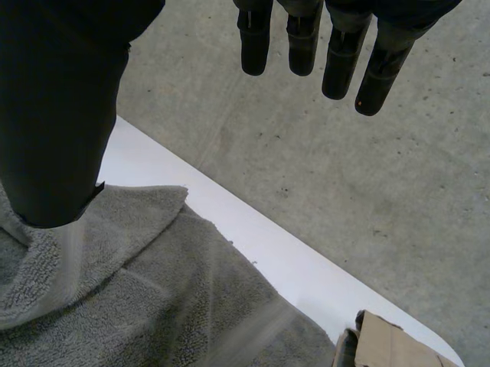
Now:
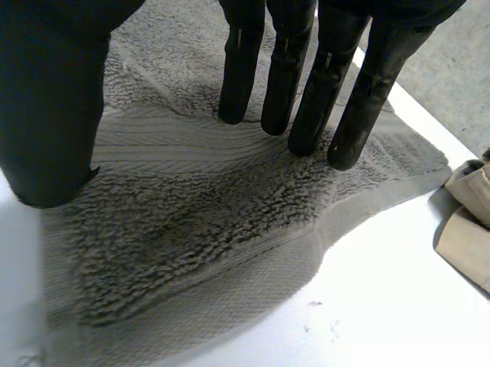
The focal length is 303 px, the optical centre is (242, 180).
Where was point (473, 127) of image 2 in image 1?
[352, 258]
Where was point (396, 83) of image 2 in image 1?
[283, 229]
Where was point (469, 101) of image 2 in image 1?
[342, 238]
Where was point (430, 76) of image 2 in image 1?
[307, 221]
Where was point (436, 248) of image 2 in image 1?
out of view
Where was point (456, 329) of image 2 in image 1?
out of view
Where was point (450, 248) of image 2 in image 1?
out of view
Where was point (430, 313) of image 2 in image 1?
out of view
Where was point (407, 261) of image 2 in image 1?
out of view
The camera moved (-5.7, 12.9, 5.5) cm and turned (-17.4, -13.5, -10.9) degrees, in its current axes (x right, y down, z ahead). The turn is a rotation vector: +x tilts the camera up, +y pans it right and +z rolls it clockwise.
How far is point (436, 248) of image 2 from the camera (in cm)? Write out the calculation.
Same point in image 1: out of view, so can't triangulate
Depth by eye ≈ 20.3 cm
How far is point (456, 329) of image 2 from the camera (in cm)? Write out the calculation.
Same point in image 1: out of view, so can't triangulate
Depth by eye ≈ 16.3 cm
